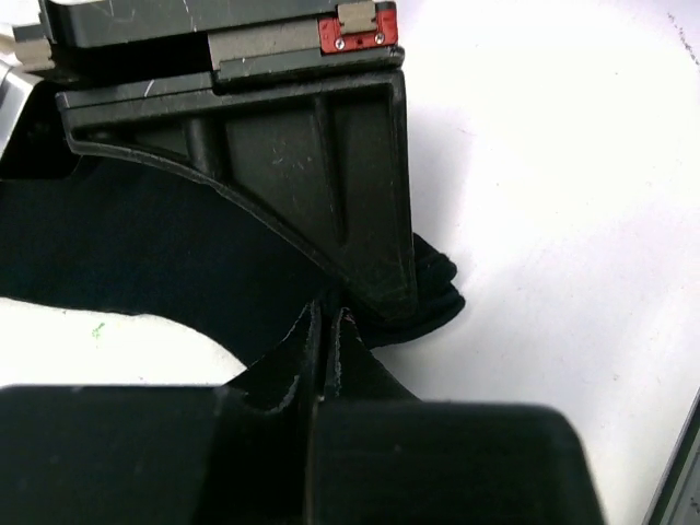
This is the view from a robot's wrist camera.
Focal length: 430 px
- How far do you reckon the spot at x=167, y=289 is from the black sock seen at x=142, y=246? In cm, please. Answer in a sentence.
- distance from the spot at x=167, y=289 to the black sock seen at x=142, y=246 is roughly 2.4 centimeters
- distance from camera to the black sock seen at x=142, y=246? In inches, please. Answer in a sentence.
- The camera is separated from the black sock seen at x=142, y=246 by 7.4 inches.
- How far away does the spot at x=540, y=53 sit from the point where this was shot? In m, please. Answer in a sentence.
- From where the picture was taken, the spot at x=540, y=53 is about 0.228 meters away.
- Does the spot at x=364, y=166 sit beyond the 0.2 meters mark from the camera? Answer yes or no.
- no
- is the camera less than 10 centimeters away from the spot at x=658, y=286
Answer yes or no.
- no
